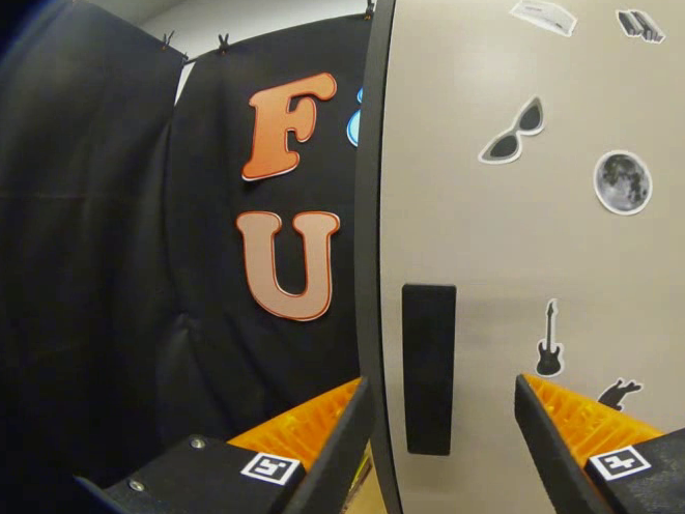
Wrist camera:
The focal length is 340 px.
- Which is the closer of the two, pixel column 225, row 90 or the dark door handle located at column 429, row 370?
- The dark door handle located at column 429, row 370.
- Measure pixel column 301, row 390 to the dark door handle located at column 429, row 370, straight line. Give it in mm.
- 722 millimeters.
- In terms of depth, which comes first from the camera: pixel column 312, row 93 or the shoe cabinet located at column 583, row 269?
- The shoe cabinet located at column 583, row 269.
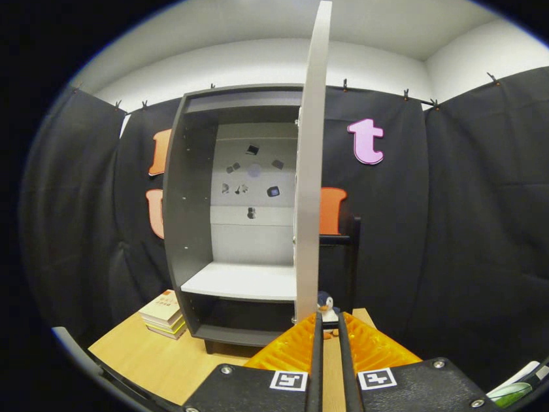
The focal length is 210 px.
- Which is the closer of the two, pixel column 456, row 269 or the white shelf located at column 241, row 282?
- The white shelf located at column 241, row 282.
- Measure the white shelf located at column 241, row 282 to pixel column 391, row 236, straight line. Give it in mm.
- 771 millimeters.
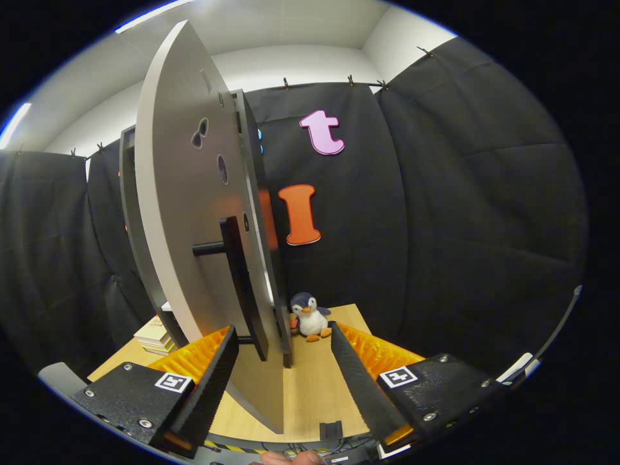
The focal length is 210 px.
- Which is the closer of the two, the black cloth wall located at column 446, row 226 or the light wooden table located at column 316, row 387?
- The light wooden table.
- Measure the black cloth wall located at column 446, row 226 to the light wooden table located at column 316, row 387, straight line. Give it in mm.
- 941 millimeters.
